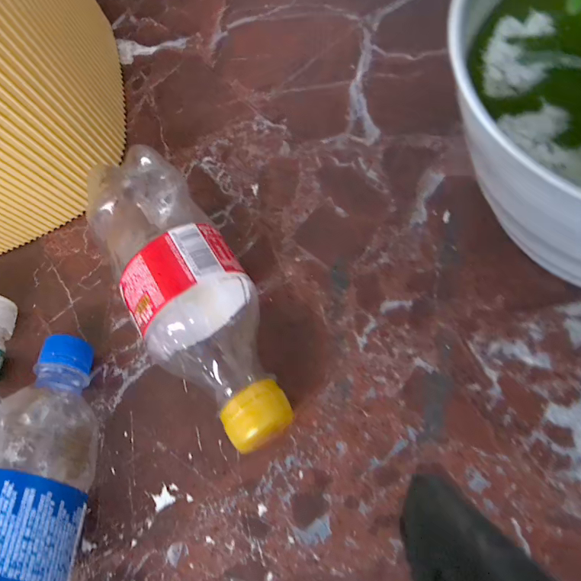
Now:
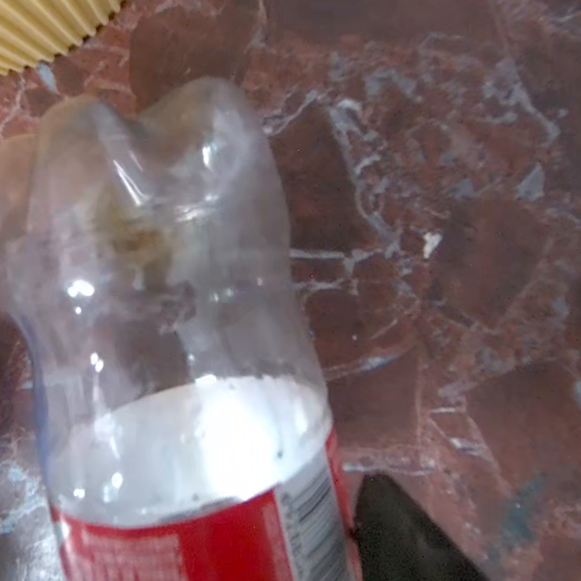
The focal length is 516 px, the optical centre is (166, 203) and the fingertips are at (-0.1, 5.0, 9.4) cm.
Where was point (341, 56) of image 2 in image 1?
[199, 145]
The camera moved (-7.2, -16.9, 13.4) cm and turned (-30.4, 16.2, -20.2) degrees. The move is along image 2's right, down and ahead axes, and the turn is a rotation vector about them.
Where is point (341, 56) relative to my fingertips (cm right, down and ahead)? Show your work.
In image 1: (199, 145)
Lens distortion: small
Without the rotation = (199, 145) rotated by (30.4, -16.2, 20.2) degrees = (122, -191)
Shift in y = -191 - 56 = -247 px
Pixels from centre = -191 - 203 = -394 px
Depth = (focal length × move down - pixels from centre × move ahead) / shift = (516 × (-16.9) - (-394) × 13.4) / (-247) = (-8720.4 - (-5279.6)) / (-247) = -3440.8 / (-247) = 13.9 cm
Right of the camera ≈ 4.7 cm
Down from the camera ≈ -3.7 cm
Offset = (right, down, depth) - fingertips = (4.7, -3.7, 13.9) - (-0.1, 5.0, 9.4) = (4.8, -8.7, 4.5) cm
Between the fingers? no
